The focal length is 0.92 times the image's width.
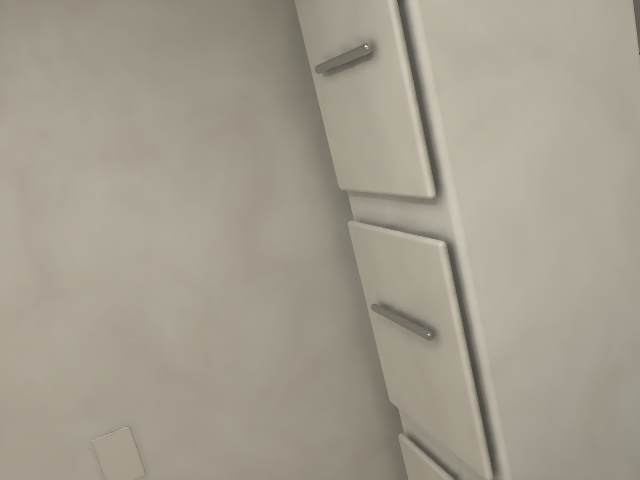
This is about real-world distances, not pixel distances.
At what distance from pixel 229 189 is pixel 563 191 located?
3.242ft

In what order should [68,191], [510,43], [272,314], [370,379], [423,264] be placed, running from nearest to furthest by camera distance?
[510,43] → [423,264] → [68,191] → [272,314] → [370,379]

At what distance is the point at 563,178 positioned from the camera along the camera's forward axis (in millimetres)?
1388

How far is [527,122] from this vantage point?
1.334m

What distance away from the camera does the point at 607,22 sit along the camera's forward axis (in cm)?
137.8

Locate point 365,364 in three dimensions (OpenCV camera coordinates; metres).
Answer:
(0.164, 0.448, 2.118)

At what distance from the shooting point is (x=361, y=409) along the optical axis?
2.134 metres

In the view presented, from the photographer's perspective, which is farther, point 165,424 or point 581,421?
point 165,424

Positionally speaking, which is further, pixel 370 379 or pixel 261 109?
pixel 370 379

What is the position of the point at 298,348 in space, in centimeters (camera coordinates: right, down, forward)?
(-7.4, 37.2, 201.9)

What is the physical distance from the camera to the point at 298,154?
1.937 metres

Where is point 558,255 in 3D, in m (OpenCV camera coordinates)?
(0.571, 0.037, 1.410)

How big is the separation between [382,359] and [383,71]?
955mm

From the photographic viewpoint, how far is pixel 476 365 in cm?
140.3

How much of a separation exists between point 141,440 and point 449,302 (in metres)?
1.117

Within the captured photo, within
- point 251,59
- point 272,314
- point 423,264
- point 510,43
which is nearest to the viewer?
point 510,43

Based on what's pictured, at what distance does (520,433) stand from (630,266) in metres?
0.507

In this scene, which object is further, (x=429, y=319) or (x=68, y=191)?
(x=68, y=191)

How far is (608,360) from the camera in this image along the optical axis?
4.946 feet

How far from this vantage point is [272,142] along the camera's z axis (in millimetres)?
1901

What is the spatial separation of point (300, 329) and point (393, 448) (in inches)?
24.14

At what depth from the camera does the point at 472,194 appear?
51.41 inches

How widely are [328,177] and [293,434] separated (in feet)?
2.949
